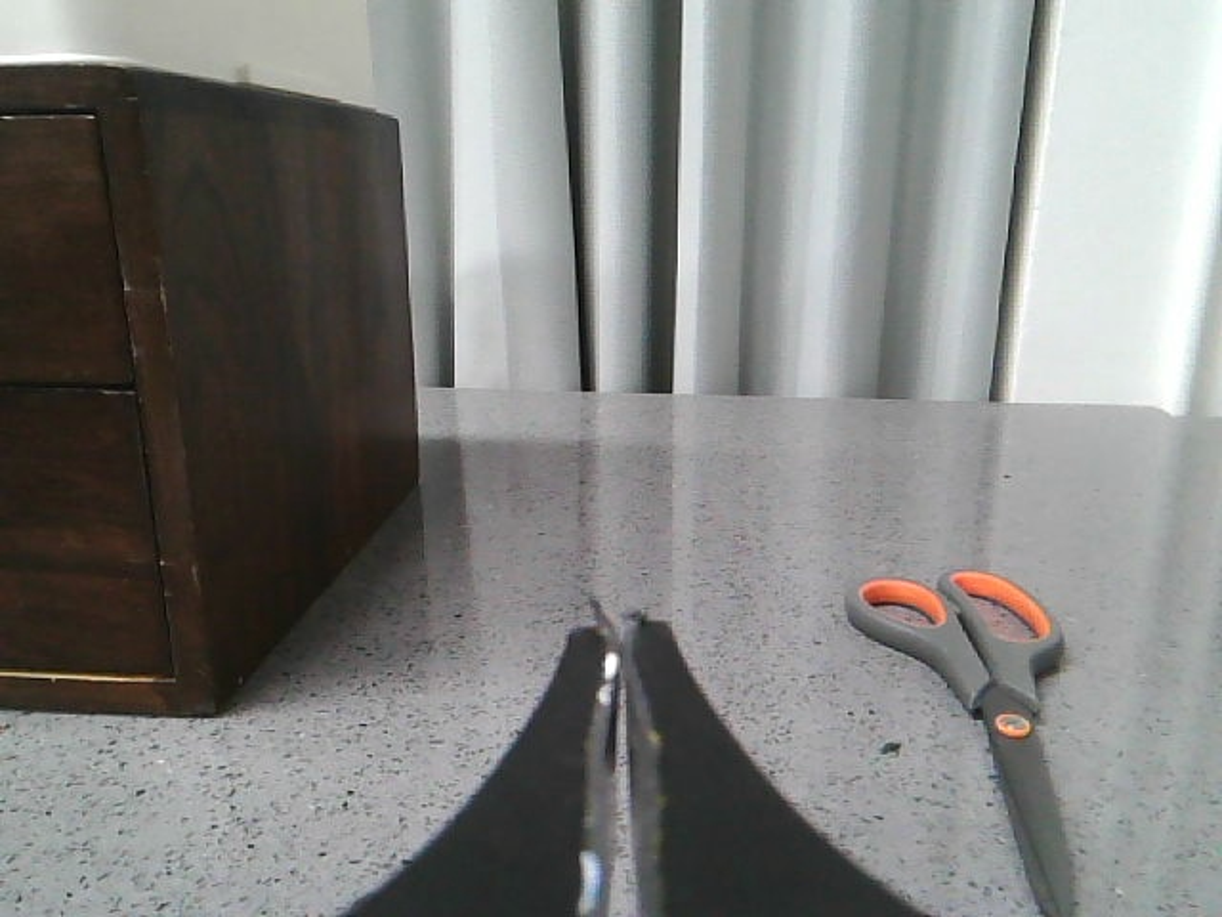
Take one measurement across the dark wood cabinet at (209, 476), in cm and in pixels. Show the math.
True span ≈ 20.8 cm
Endpoints: (209, 81), (209, 715)
Span in pixels = 715 - 81 = 634 px
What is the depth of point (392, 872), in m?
0.25
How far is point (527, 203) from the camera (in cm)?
72.7
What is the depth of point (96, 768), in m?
0.29
